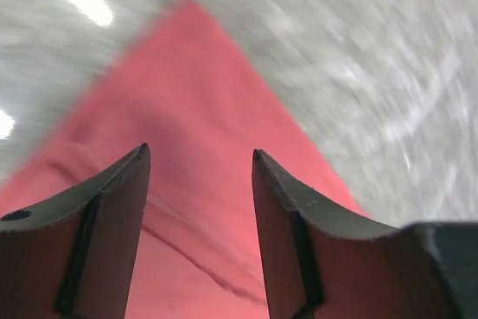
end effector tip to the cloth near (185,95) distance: 0.104 meters
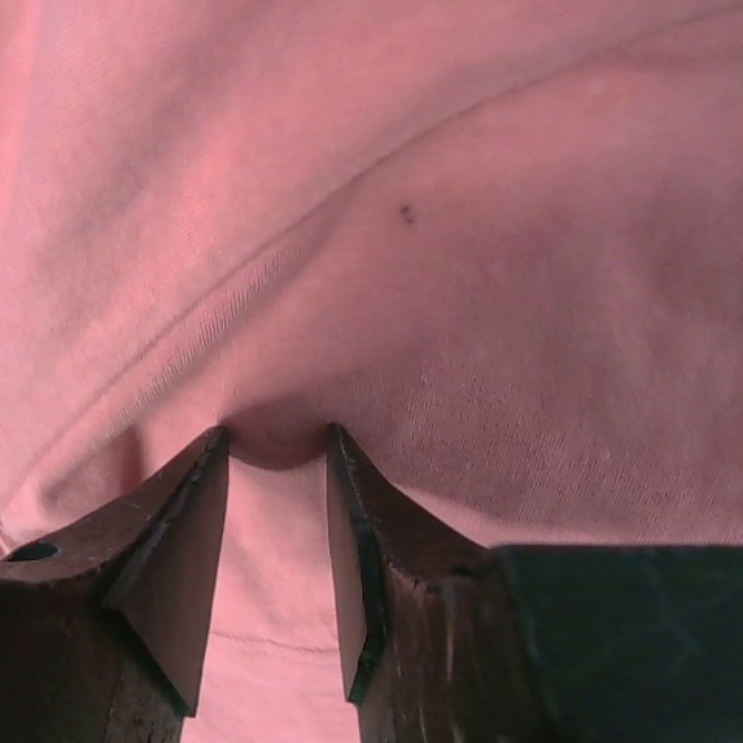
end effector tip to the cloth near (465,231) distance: 0.067 meters
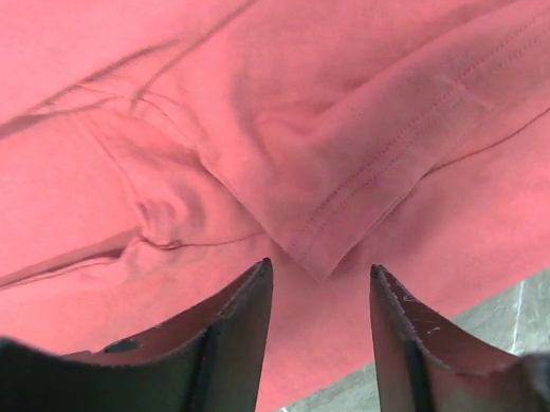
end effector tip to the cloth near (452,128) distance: 0.084 meters
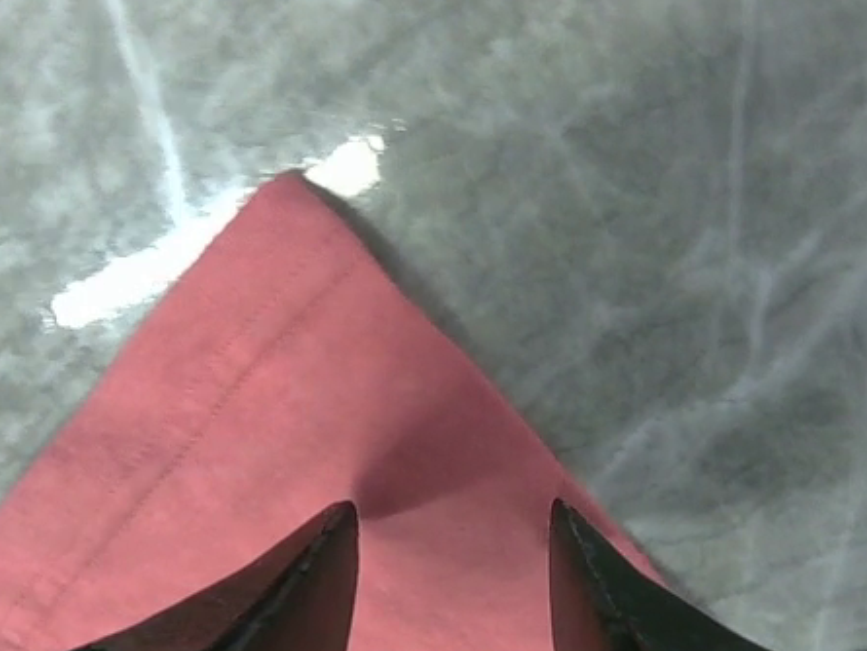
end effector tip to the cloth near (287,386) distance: 0.040 meters
